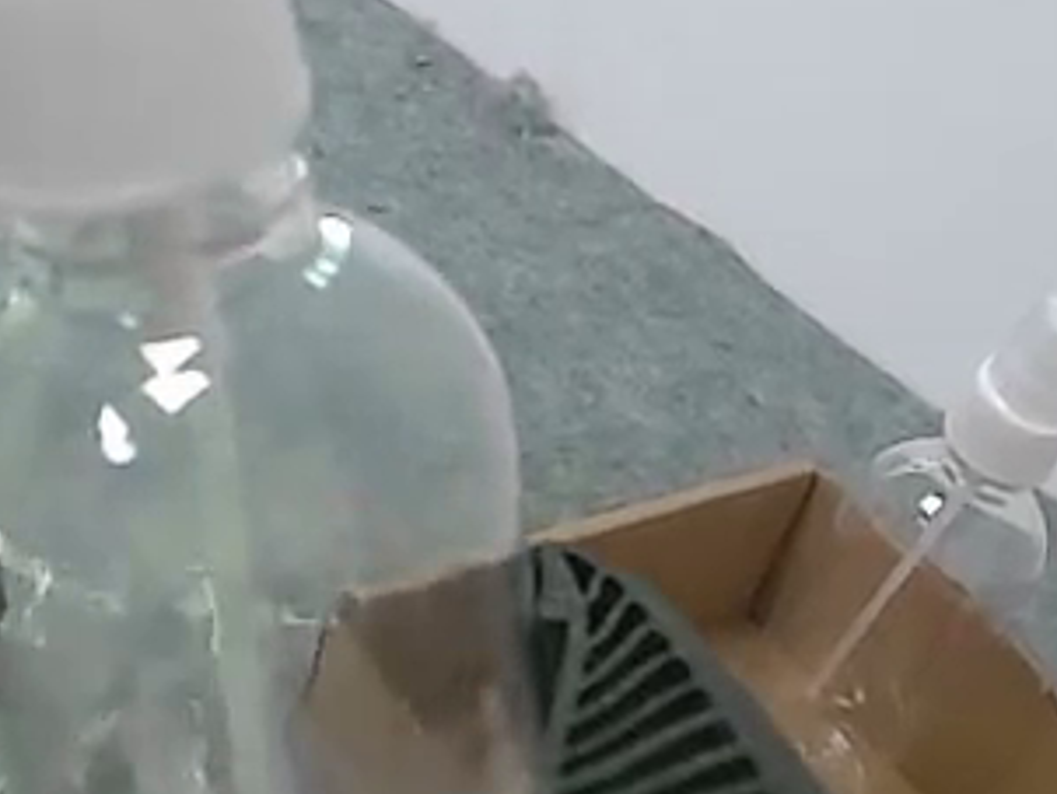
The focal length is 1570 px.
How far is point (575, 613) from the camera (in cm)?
11.2
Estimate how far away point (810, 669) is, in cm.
41.1
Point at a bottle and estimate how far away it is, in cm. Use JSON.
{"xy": [950, 508], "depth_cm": 34.2}
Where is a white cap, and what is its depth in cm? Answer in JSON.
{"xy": [1013, 424], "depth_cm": 32.2}
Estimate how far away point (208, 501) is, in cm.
11.1
